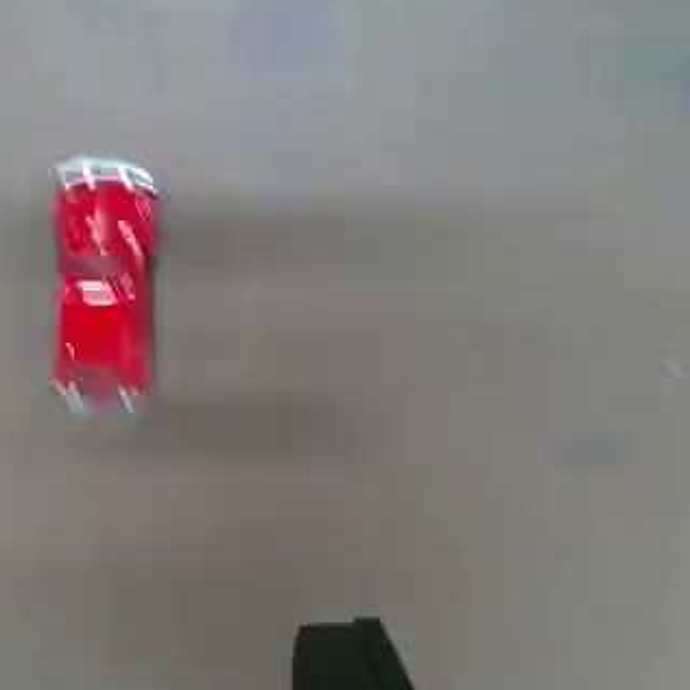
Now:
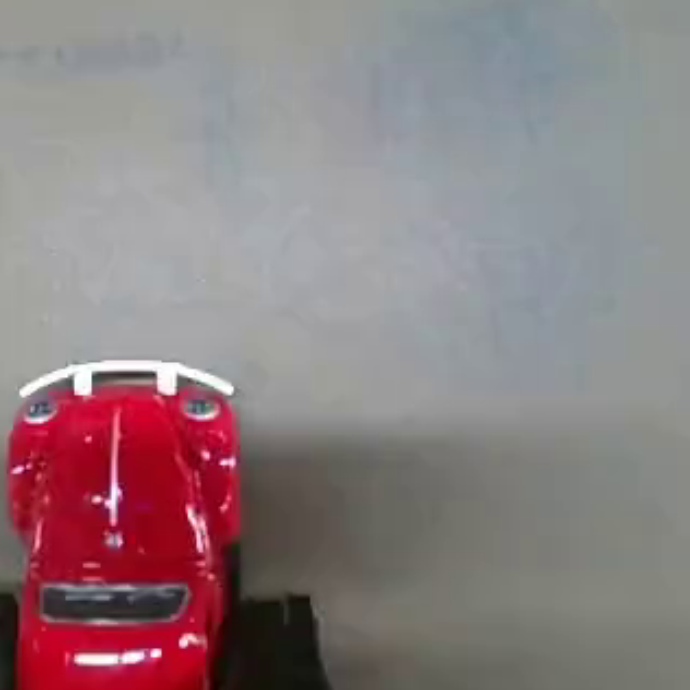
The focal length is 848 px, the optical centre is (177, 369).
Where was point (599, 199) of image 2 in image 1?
[328, 100]
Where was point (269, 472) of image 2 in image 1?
[171, 217]
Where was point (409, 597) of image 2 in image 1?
[229, 275]
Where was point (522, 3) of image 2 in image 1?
[303, 0]
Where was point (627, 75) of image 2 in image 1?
[348, 40]
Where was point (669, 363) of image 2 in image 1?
[351, 178]
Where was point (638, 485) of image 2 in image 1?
[331, 232]
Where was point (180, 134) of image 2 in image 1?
[138, 53]
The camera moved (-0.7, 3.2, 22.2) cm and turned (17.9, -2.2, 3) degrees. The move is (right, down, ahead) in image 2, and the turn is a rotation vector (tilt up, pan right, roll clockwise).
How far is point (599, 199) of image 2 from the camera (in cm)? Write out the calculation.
In image 1: (328, 100)
Lens distortion: small
Corrected for the turn = (328, 100) rotated by (-17.9, 2.2, -3) degrees = (347, 365)
Parallax in x = 347 − 599 = -252 px
Pixels from centre = 347 − 177 = 170 px
Depth = (focal length × move right − pixels from centre × move ahead) / parallax = (848 × (-0.7) − 170 × 22.2) / (-252) = (-593.6 − 3774) / (-252) = -4367.6 / (-252) = 17.3 cm
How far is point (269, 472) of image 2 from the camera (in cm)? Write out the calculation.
In image 1: (171, 217)
Lens distortion: small
Corrected for the turn = (171, 217) rotated by (-17.9, 2.2, -3) degrees = (203, 484)
Parallax in x = 203 − 269 = -66 px
Pixels from centre = 203 − 177 = 26 px
Depth = (focal length × move right − pixels from centre × move ahead) / parallax = (848 × (-0.7) − 26 × 22.2) / (-66) = (-593.6 − 577.2) / (-66) = -1170.8 / (-66) = 17.7 cm
